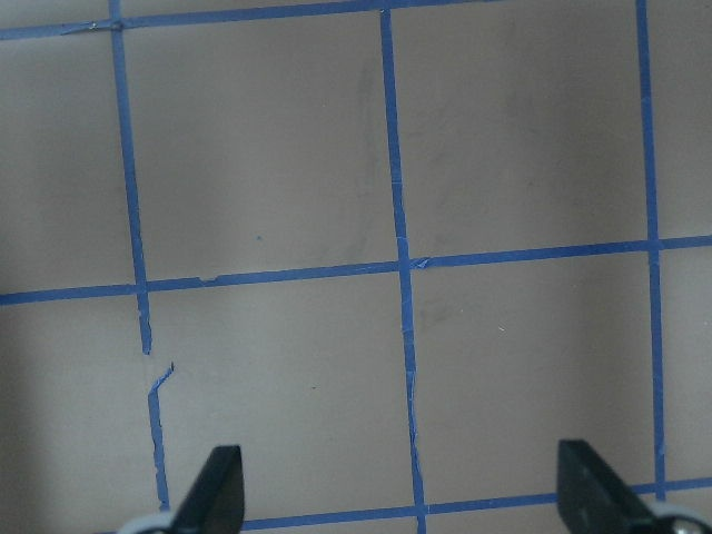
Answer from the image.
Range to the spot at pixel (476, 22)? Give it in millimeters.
462 millimeters
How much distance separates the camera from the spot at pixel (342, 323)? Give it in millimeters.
481 millimeters
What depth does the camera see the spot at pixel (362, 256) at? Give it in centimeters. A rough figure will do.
48 centimeters
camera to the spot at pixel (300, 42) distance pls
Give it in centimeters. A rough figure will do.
46 centimeters
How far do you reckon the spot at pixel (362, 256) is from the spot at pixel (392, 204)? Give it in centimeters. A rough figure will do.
6 centimeters
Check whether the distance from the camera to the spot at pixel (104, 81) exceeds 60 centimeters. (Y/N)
N
